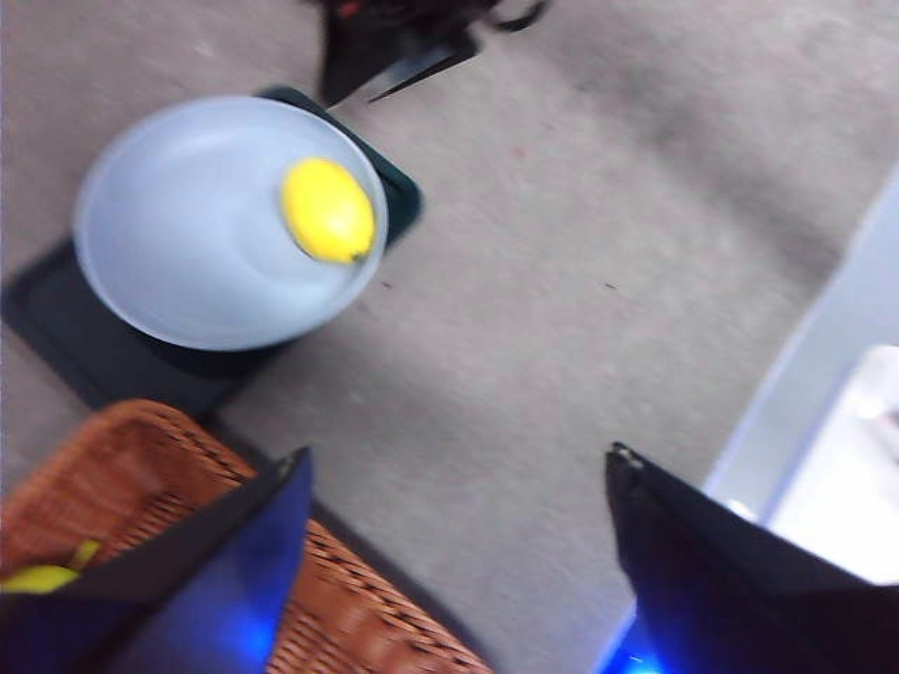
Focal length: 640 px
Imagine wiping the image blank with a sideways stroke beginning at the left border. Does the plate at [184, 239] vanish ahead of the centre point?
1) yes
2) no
1)

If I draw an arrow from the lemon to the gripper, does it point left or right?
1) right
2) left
1)

